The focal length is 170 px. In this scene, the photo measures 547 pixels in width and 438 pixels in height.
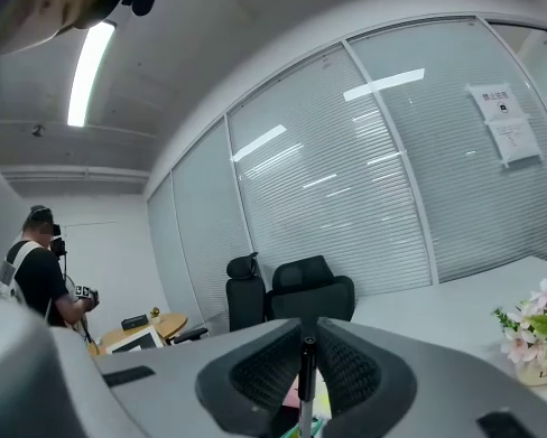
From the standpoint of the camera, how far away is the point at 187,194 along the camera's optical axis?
1.810 metres

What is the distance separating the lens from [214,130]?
154.9cm

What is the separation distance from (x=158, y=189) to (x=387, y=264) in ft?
9.444

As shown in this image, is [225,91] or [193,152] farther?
[193,152]

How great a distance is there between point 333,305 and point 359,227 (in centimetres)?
42.8

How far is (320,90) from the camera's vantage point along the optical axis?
0.947 metres

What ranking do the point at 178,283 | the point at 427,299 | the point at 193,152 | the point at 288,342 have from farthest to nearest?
the point at 178,283 → the point at 193,152 → the point at 427,299 → the point at 288,342

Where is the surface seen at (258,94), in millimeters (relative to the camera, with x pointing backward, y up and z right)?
(-1245, 996, -155)

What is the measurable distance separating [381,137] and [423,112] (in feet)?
0.911

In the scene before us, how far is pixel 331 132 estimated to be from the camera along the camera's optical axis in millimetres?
907

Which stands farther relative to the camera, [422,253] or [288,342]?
[422,253]

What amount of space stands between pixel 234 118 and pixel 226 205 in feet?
2.456

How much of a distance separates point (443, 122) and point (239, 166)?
1.350 metres

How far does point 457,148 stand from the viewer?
1.682ft

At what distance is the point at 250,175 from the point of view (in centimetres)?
125.7

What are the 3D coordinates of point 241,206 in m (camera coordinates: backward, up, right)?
(-1.300, 0.094, -0.241)

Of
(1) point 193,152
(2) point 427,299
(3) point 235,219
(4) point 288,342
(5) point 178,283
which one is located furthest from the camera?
(5) point 178,283

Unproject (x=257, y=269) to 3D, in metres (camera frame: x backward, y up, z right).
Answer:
(-1.163, -0.349, -0.120)

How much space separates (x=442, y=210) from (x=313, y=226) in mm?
698

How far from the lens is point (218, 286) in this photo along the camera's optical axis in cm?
154.8

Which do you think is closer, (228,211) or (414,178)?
(414,178)

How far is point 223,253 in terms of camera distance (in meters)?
1.466

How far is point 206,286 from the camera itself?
1.665 metres
